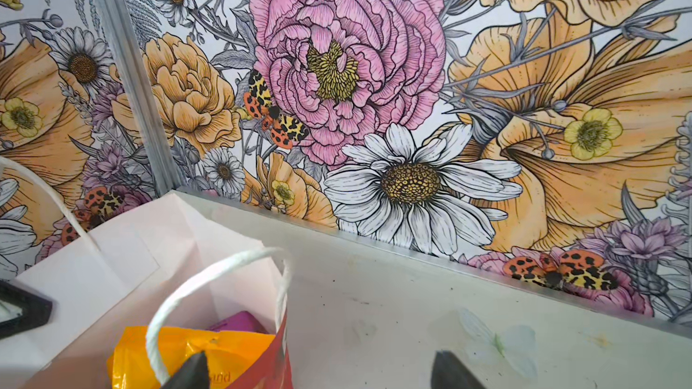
If the goal is alignment with the yellow-orange snack packet near (224,367), is the correct sideways move for the gripper right or left? Return JSON.
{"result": "left"}
If we drive the gripper forward 20cm, do the fingertips go past the point where they'd be even with the yellow-orange snack packet near (224,367)? Return JSON.
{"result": true}
